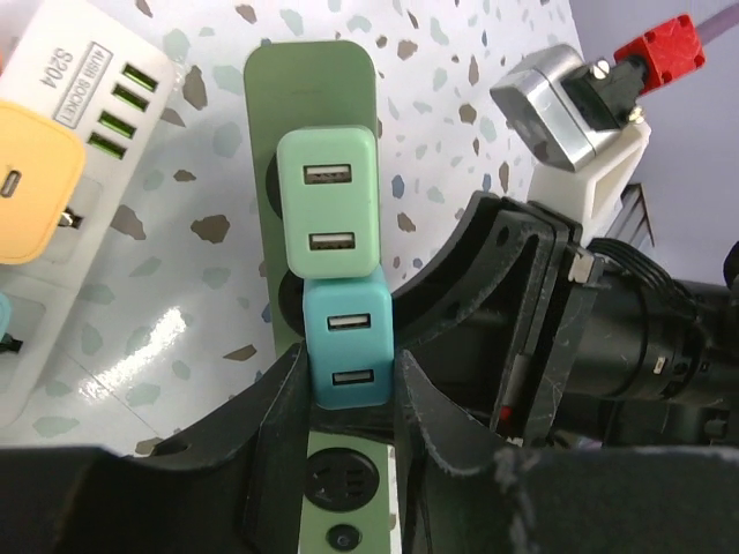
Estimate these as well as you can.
**Question:** What is the distance between the point at (288, 130) and the point at (39, 197), measured point to point?
Options: 7.4cm | 13.4cm | 24.2cm | 43.6cm
**Answer:** 7.4cm

**Question:** What is the distance between the point at (617, 322) and the point at (367, 90), measured point to point?
Options: 51.7cm | 20.4cm | 32.5cm | 12.8cm
**Answer:** 12.8cm

**Question:** What is the distance between the point at (427, 439) and the point at (162, 186), measured point to point?
Options: 19.2cm | 12.8cm
**Answer:** 19.2cm

**Question:** Estimate depth: the point at (427, 439).
Options: 4.5cm | 1.5cm | 2.6cm | 7.6cm
**Answer:** 7.6cm

**Question:** Depth order question: does the point at (39, 197) come after the point at (162, 186) going away from the camera?
Options: Yes | No
**Answer:** No

